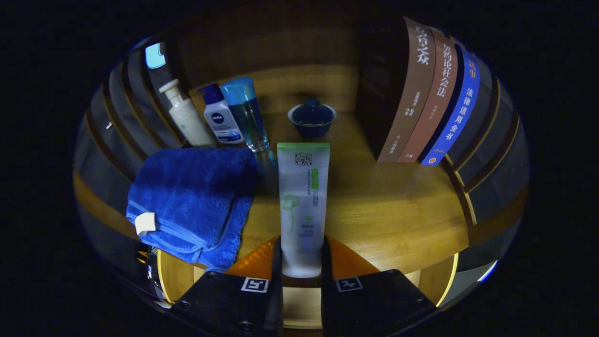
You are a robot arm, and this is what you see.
Estimate, in the real 3D scene, the distance from the wooden countertop at pixel [386, 208] to point [287, 254]. Tell me briefly.
approx 13.3cm
Give me the range from the camera to the wooden countertop at pixel [386, 208]. Tell me briefly.
Estimated at 16.7cm.
Is the folded blue towel at pixel [193, 198] farther from the camera than point [388, 108], or is it the other way around? Answer in a sentence.
Point [388, 108] is farther.
Figure out the depth difference between point [186, 116] and the closer point [193, 254]
Tell me briefly.
Around 7.0cm, I think.
Does point [364, 187] appear closer to the camera than point [287, 254] in this picture?
No
